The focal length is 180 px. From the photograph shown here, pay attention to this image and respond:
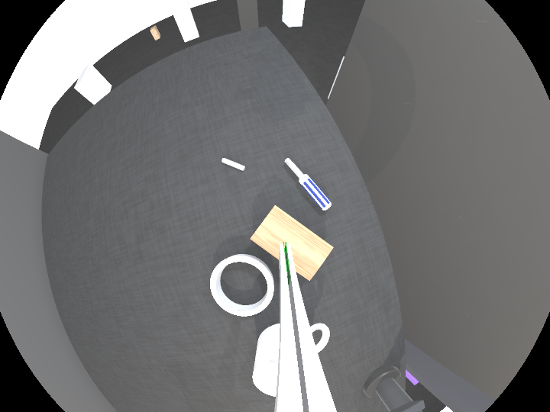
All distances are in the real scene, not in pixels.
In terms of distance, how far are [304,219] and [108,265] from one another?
41.4cm

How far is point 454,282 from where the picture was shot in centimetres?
38.3

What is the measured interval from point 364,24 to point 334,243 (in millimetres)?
737

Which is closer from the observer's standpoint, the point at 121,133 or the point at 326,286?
the point at 326,286

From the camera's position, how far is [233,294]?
26.0 cm

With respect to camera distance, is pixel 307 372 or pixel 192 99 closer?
pixel 307 372

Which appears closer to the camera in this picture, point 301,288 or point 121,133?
point 301,288

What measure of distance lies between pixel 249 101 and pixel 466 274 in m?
0.79

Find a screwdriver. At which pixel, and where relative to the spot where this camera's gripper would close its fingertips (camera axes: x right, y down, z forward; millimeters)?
(310,187), offset (46, -60, 139)

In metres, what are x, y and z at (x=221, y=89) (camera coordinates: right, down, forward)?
(-0.111, -0.243, 0.318)

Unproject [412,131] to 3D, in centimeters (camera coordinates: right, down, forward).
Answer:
(44.9, -24.3, 44.4)

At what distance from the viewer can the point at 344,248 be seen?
0.893ft

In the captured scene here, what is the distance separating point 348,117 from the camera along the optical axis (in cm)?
77.9

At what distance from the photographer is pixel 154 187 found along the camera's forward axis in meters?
0.28

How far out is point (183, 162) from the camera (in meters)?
0.29

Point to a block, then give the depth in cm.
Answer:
(299, 238), 23.2 cm

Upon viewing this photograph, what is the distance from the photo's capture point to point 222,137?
29.9 cm

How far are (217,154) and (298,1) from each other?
249.6 cm

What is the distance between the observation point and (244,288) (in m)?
0.26
